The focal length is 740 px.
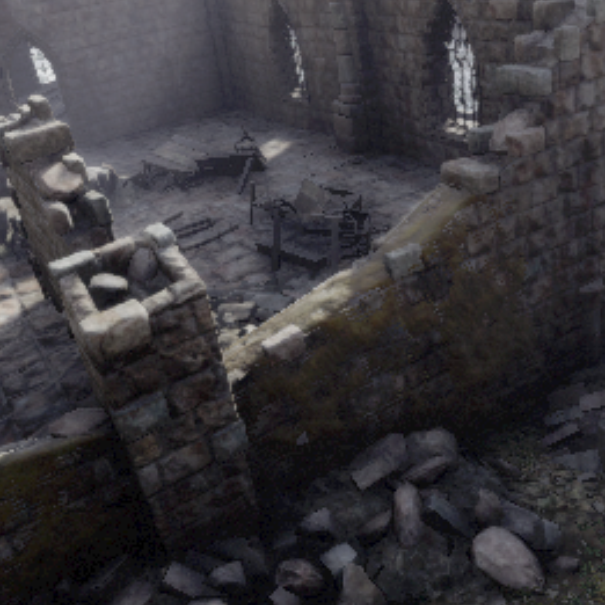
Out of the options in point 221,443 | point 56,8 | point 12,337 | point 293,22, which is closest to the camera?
point 221,443

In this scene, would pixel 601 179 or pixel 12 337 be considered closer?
pixel 601 179

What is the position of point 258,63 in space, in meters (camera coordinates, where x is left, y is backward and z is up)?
(1.45, -25.54, 8.26)

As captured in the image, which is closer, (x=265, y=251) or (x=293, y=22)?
(x=265, y=251)

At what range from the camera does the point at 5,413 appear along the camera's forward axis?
11701 mm

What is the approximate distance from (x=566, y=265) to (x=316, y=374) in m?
4.79

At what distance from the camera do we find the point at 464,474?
35.2ft

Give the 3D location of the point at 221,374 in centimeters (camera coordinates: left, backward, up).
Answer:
(93, -889, -84)

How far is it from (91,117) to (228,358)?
775 inches

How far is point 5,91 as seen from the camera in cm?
2506

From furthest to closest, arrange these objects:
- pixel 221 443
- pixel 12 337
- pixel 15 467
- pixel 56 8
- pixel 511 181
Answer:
pixel 56 8
pixel 12 337
pixel 511 181
pixel 221 443
pixel 15 467

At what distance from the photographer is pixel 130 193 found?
20702 millimetres

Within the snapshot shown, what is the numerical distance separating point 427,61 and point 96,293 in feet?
37.8

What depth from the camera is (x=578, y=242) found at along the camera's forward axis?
11.8 metres

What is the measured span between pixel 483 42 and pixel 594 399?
25.9 ft

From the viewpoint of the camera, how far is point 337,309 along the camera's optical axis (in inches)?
394

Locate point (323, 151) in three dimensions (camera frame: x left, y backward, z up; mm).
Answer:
(-657, -21320, 4378)

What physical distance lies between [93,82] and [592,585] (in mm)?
23386

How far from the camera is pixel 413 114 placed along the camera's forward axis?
18532 mm

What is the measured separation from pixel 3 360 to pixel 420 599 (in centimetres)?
834

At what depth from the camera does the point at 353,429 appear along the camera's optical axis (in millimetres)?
10742

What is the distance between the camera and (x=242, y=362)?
9.58m

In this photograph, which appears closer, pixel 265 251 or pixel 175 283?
pixel 175 283
